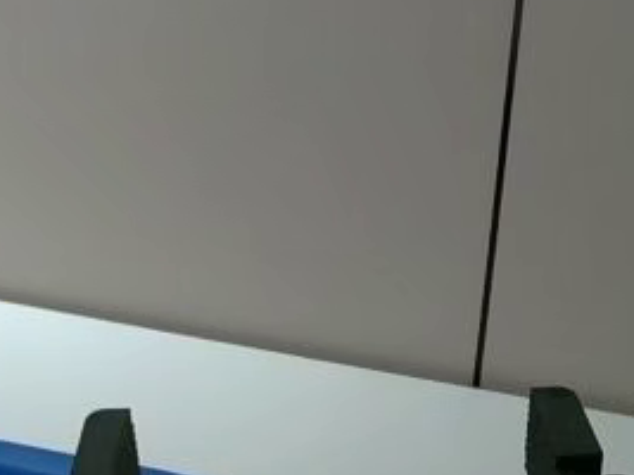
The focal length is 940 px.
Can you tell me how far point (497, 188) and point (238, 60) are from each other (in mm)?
168

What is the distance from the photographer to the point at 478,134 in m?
0.524

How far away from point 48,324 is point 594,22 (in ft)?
1.285

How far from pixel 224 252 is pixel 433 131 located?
0.162 m

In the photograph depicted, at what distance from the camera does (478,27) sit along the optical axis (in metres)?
0.499

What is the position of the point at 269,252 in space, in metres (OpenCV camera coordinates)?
(-0.030, 0.009, 0.597)

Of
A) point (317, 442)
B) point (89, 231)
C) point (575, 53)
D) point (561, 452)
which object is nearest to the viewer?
point (561, 452)

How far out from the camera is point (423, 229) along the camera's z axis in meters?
0.559

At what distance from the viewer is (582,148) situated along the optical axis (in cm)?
51.1

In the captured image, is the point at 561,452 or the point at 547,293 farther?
the point at 547,293

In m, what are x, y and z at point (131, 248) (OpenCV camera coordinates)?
(-0.124, 0.007, 0.625)

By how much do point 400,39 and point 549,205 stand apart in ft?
0.414

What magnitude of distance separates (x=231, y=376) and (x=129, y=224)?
0.406ft

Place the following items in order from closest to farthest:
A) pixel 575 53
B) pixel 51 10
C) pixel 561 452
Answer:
1. pixel 561 452
2. pixel 575 53
3. pixel 51 10

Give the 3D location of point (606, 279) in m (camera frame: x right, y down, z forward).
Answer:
(0.166, 0.023, 0.539)

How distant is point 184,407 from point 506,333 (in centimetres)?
19.9

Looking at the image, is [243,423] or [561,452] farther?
[243,423]

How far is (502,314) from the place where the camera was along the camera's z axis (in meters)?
0.569

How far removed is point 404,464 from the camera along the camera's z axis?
51.5 cm

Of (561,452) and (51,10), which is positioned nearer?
(561,452)

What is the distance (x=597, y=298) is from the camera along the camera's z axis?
0.546m

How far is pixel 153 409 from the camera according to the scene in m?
0.549

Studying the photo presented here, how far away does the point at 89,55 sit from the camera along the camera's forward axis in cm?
57.3
